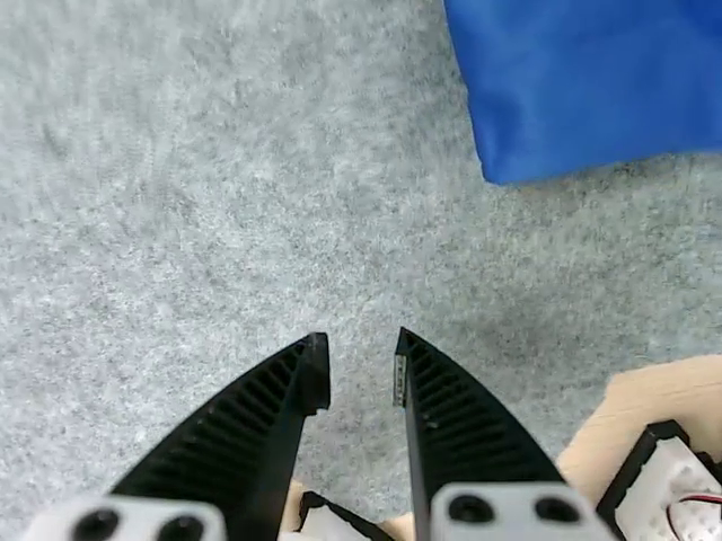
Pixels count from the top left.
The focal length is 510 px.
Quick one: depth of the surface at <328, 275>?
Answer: 21.4cm.
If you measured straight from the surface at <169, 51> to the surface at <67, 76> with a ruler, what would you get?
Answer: 3.9cm.
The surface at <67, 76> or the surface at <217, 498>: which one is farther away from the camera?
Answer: The surface at <67, 76>.
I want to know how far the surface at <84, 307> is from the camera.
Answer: 21.9cm.
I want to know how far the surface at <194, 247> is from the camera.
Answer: 21.0cm.
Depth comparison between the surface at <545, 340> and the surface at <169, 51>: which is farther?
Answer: The surface at <545, 340>.
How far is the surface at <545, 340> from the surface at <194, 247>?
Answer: 15.5cm.
